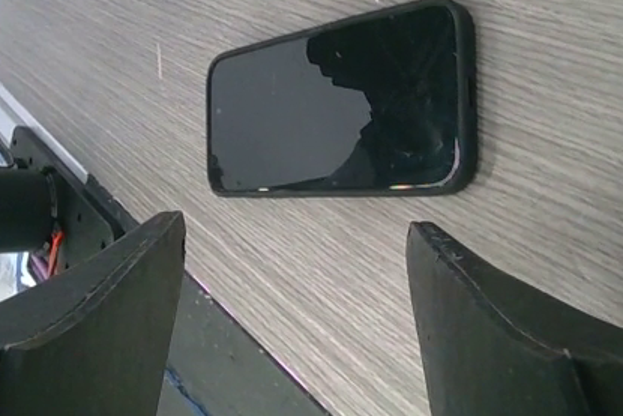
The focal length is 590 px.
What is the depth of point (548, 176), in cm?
19.7
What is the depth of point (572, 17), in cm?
19.4
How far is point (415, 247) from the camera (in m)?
0.140
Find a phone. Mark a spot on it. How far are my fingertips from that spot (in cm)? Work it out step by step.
Where the fingertips would meet: at (292, 237), depth ~ 14.9 cm
Phone: at (350, 107), depth ~ 24.6 cm
Ahead = object depth - fingertip depth = 24.6 - 14.9 = 9.7 cm
Right of the fingertips ~ 2.2 cm
Down from the fingertips ~ -4.2 cm
Total distance = sqrt(ahead**2 + right**2 + down**2) = sqrt(9.7**2 + 2.2**2 + (-4.2)**2) = 10.8 cm
